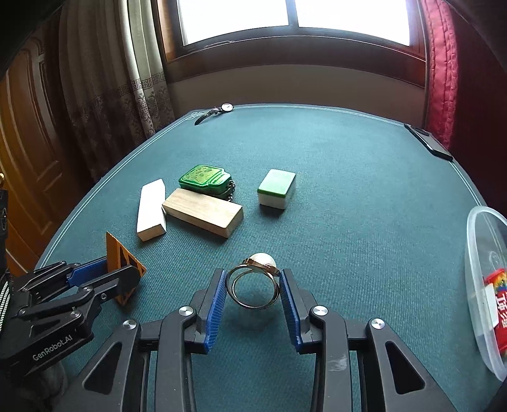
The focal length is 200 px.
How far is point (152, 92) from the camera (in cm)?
62.7
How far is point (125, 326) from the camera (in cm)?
6.3
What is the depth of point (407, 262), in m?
0.134
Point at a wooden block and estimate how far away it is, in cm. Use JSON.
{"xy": [219, 216], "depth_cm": 17.6}
